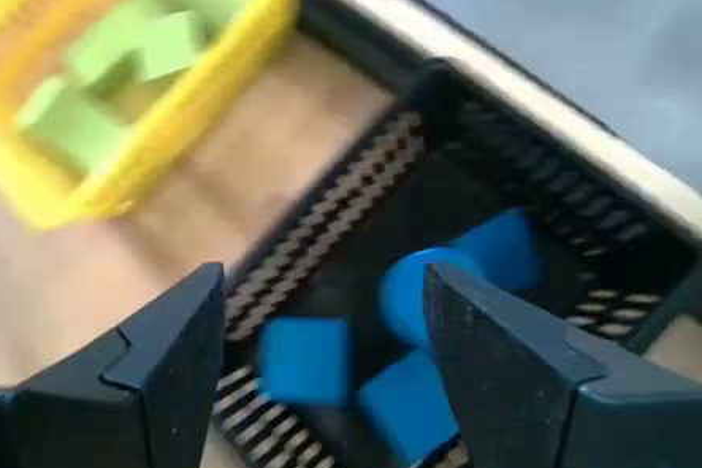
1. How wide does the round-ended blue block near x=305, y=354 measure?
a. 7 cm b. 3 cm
b. 3 cm
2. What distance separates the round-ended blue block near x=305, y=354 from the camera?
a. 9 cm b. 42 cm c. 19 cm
c. 19 cm
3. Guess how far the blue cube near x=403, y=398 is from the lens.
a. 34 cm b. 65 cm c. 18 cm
c. 18 cm
